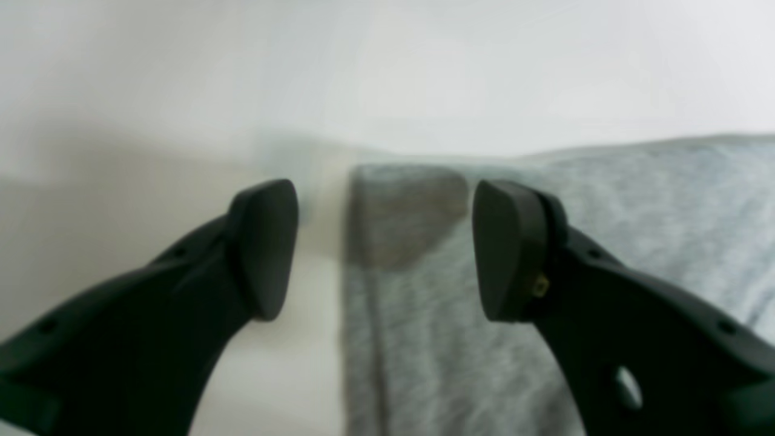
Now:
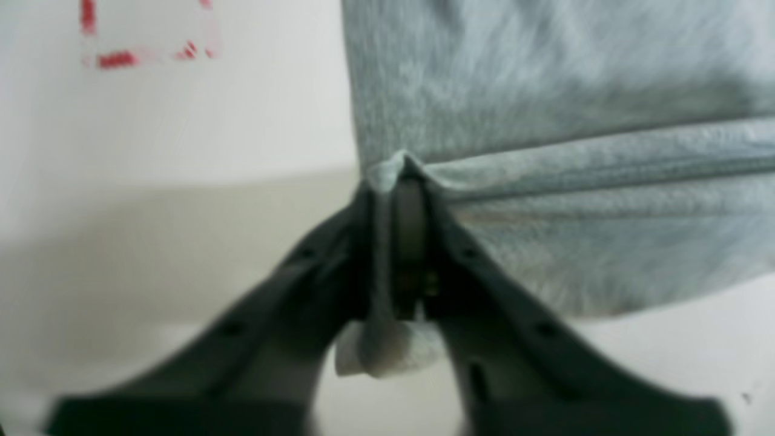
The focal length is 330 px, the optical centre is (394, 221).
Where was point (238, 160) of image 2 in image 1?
[253, 156]
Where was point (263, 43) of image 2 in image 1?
out of view
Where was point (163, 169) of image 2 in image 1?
[105, 125]
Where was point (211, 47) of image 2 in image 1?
out of view
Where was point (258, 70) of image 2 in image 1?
[333, 27]
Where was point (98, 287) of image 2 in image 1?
out of view
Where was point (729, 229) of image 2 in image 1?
out of view
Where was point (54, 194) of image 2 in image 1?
out of view
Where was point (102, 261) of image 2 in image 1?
out of view
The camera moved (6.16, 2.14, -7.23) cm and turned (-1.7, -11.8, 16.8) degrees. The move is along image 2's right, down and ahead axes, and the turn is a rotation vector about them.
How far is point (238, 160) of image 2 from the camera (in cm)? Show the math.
Same point in image 1: (253, 156)
Lens distortion: small
Without the rotation = (253, 156) rotated by (1.7, 11.8, -16.8) degrees = (314, 182)
Shift in x = 314 - 238 = 76 px
Pixels from centre = 314 - 394 = -80 px
Depth = (focal length * move right - pixels from centre * move ahead) / shift = (330 * 6.16 - (-80) * (-7.23)) / 76 = (2032.8 - 578.4) / 76 = 1454.4 / 76 = 19.1 cm
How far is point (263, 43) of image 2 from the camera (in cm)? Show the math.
Same point in image 1: out of view, so can't triangulate
Estimated depth ≈ 18.9 cm
